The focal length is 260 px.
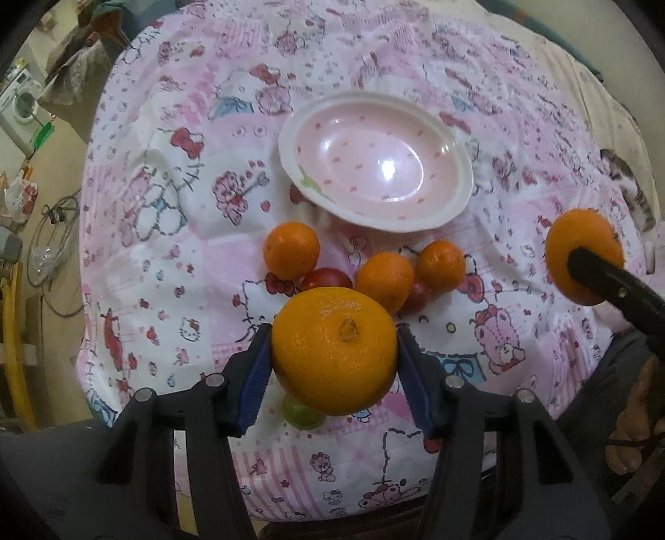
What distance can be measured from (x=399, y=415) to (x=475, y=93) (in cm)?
46.3

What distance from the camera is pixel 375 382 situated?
95 mm

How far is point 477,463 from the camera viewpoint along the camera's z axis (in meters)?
0.041

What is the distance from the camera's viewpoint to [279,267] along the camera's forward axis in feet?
0.585

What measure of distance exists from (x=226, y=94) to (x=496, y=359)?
0.407 metres

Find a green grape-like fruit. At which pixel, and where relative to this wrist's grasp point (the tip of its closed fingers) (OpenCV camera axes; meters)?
(301, 413), offset (-0.021, 0.061, 0.016)

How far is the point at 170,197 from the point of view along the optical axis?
0.195 m

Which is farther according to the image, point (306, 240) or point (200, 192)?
point (200, 192)

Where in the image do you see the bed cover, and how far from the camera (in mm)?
[166, 232], 181 mm

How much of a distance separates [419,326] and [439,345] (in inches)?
0.94

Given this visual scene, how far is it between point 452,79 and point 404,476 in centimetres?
52.7

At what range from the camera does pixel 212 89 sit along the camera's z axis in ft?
0.820

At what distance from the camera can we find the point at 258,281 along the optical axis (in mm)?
190

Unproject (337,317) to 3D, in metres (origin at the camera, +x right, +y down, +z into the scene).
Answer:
(0.002, 0.021, 0.103)

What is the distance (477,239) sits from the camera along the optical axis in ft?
0.727

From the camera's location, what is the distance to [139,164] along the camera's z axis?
19.9 cm

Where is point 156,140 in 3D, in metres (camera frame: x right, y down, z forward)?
(-0.188, -0.133, 0.198)

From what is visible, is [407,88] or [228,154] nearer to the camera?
[228,154]

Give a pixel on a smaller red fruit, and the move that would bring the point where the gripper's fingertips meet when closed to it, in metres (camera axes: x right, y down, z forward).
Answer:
(417, 293), offset (0.065, -0.014, 0.059)

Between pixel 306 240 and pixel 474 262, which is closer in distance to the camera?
pixel 306 240
